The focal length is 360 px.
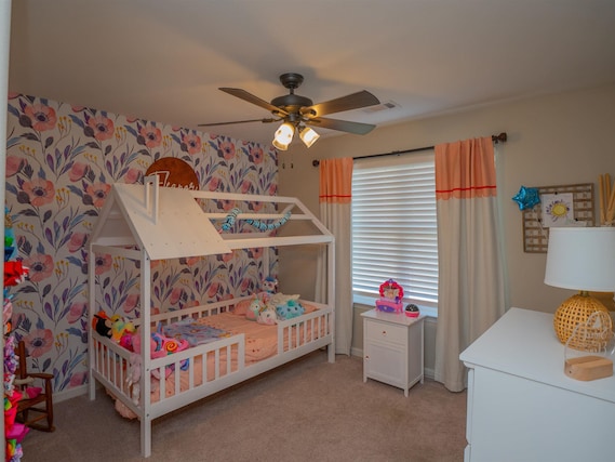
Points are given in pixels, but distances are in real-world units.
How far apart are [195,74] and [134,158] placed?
139 centimetres

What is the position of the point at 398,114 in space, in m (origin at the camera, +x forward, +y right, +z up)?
(3.27, 0.83, 1.07)

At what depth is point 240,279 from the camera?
13.8 feet

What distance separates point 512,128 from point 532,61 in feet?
2.64

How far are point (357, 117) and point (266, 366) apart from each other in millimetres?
2363

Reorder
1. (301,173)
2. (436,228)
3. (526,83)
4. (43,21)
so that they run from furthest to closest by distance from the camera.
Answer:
(301,173)
(436,228)
(526,83)
(43,21)

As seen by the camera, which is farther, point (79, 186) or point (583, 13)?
point (79, 186)

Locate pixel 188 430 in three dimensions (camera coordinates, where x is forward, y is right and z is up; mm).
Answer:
(2542, -856, -1429)

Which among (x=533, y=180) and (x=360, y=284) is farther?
(x=360, y=284)

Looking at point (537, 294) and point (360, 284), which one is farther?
point (360, 284)

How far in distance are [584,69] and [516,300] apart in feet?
5.63

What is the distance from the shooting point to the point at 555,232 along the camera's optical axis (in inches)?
60.5

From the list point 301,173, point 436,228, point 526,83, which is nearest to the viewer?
point 526,83

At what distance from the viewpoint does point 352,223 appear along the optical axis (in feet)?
13.1

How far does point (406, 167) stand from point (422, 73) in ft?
4.27

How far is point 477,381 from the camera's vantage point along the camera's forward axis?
4.65 feet

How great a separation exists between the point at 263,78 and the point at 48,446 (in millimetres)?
2833

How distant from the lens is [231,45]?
6.41 ft

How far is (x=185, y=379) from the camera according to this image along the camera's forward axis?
8.17ft

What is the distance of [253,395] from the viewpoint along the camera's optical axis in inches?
120

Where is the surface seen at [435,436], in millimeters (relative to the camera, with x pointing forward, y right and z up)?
(2492, 887, -1430)

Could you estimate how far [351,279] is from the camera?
3.87 metres

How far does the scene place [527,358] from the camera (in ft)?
4.67
